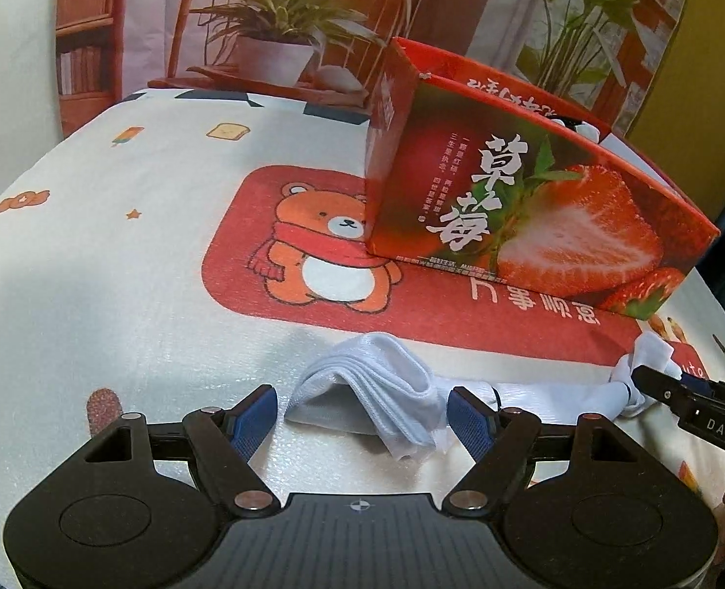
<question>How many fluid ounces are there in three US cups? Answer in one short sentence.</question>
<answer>Three US cups hold 24 US fluid ounces.</answer>
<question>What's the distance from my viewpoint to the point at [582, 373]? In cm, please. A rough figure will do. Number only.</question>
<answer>23</answer>
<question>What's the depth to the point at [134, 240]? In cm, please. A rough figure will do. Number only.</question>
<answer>21</answer>
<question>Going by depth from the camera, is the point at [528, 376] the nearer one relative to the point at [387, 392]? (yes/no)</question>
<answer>No</answer>
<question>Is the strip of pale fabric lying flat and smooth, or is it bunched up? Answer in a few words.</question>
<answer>Bunched up</answer>
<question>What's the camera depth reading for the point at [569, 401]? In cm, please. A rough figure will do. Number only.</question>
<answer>18</answer>
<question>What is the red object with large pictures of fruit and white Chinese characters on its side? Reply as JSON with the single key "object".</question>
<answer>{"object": "cardboard box"}</answer>
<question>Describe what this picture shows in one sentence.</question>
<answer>A black gripper with two fingers is in front of a crumpled strip of whitish fabric on a table covered with a cartoon bear design, with a red strawberry box behind it.</answer>
